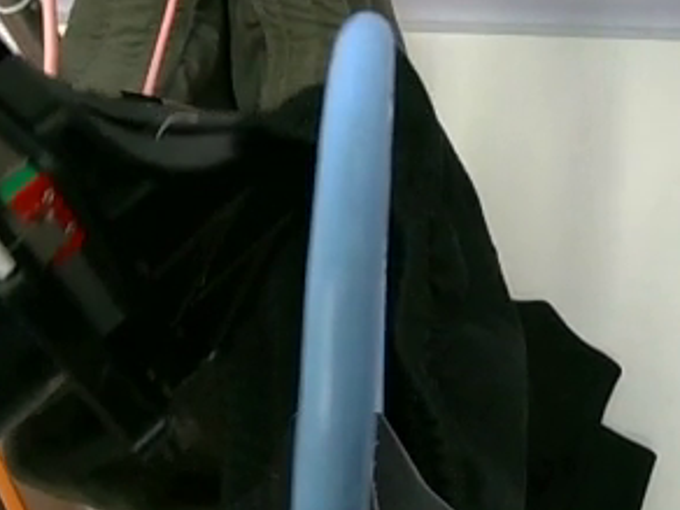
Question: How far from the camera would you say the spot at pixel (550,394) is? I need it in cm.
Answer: Approx. 60.4 cm.

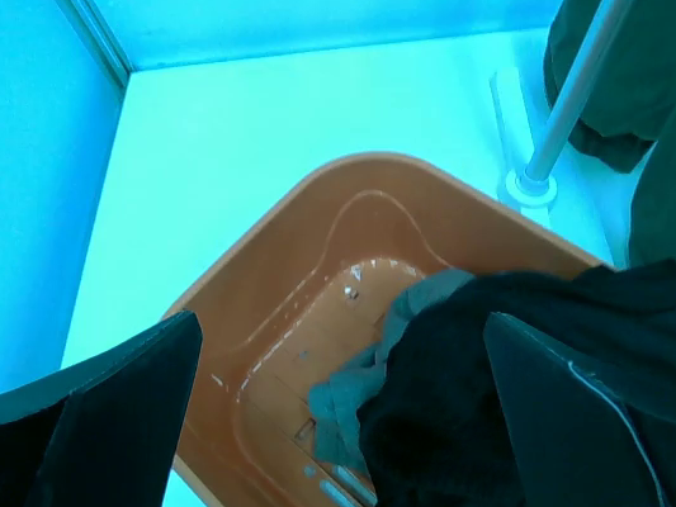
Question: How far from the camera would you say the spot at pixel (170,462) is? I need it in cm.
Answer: Approx. 12.5 cm.

